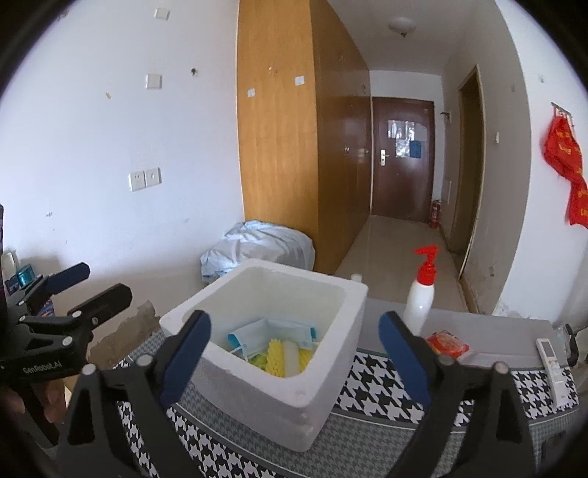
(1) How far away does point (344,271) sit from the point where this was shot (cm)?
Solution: 206.1cm
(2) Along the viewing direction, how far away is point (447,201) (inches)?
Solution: 99.4in
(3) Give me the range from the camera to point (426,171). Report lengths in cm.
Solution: 296.7cm
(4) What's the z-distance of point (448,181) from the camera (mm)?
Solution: 2492mm
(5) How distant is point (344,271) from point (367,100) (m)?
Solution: 2.517m
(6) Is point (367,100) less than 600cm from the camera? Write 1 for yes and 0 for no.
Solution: 1
